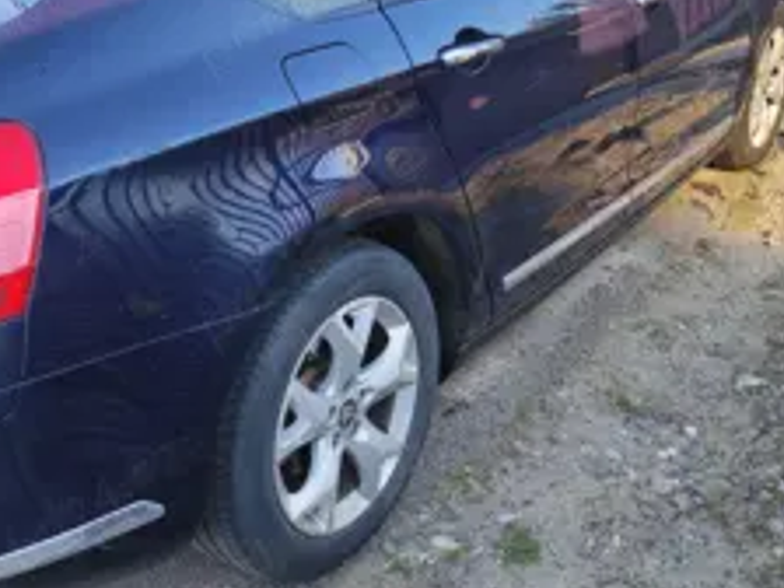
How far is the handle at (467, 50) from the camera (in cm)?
193.4
